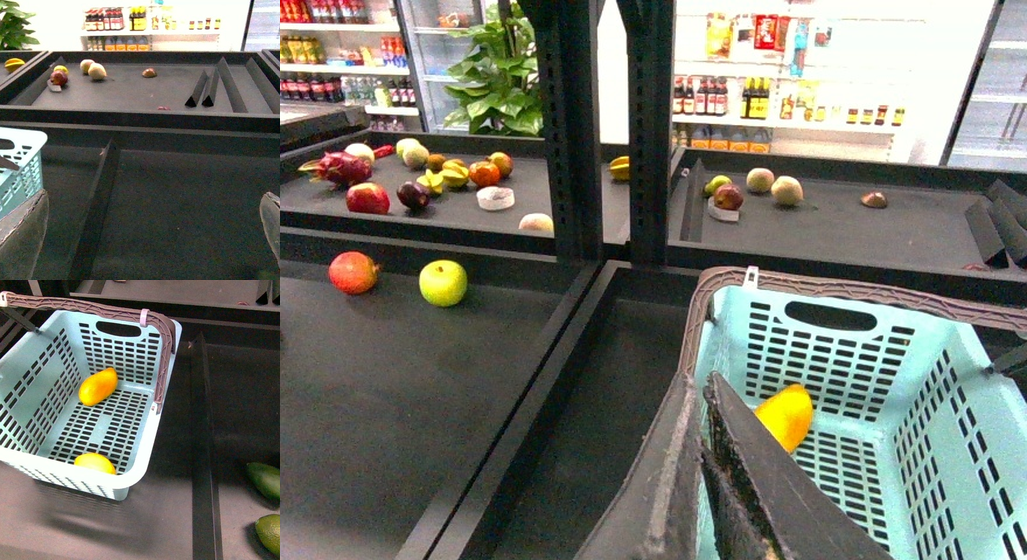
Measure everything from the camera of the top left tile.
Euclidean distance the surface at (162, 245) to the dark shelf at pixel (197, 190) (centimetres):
19.0
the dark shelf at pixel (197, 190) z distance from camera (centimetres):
67.1
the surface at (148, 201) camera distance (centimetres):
64.0
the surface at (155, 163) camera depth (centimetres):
76.5
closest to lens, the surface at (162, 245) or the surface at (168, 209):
surface at (162, 245)
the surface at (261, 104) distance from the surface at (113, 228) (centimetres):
82.4
